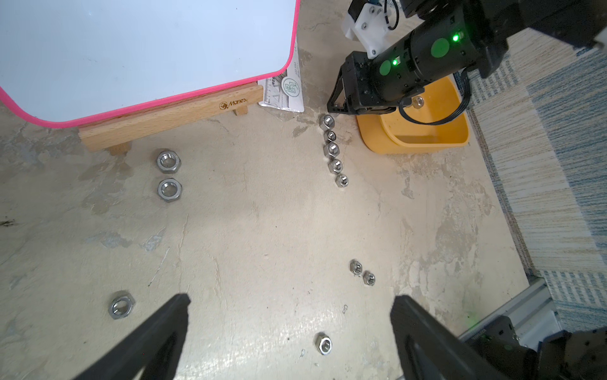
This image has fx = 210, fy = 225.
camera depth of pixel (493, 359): 0.350 m
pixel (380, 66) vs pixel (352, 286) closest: pixel (380, 66)
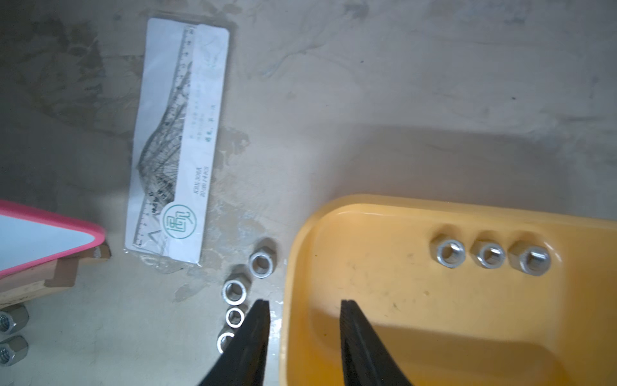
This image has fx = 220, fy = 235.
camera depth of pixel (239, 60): 0.210 m
